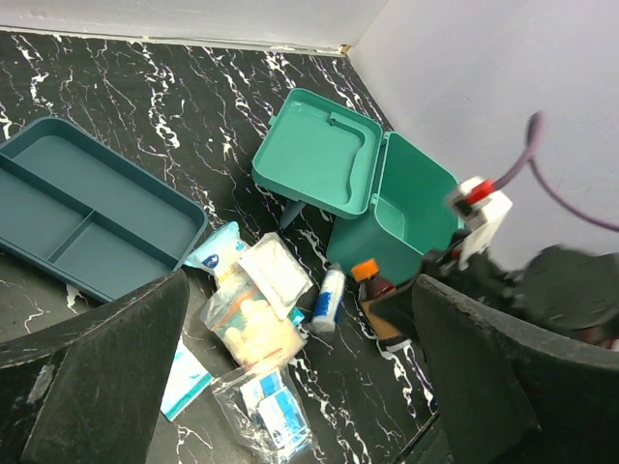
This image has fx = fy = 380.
farther from lens, the point at (556, 375) or the point at (427, 131) ... the point at (427, 131)
lens-to-point at (396, 226) distance ... 69.7 centimeters
the point at (155, 314) camera distance ... 11.8 centimeters
which nearer the point at (516, 276) or the point at (72, 391) ... the point at (72, 391)
spatial distance the point at (72, 391) to the point at (556, 375) ... 9.2 centimeters
estimated depth of the point at (75, 188) ... 42.2 centimeters
